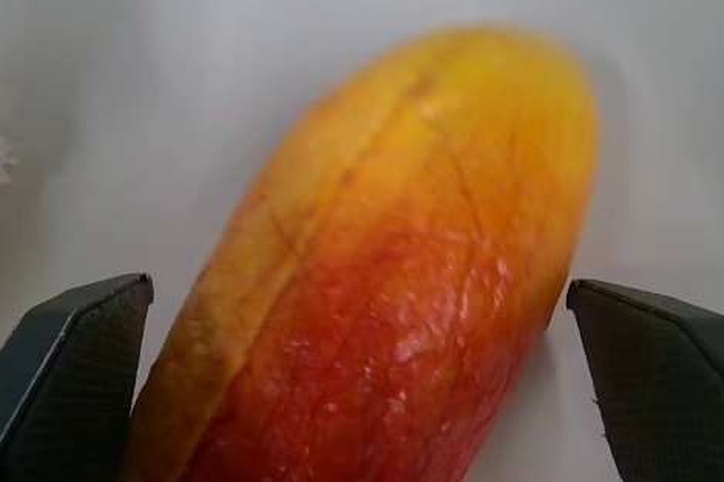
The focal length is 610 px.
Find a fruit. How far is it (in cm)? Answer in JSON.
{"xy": [365, 314], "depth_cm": 7.0}
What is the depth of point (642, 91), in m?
0.109
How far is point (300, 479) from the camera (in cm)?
6.9
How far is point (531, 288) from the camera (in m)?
0.080
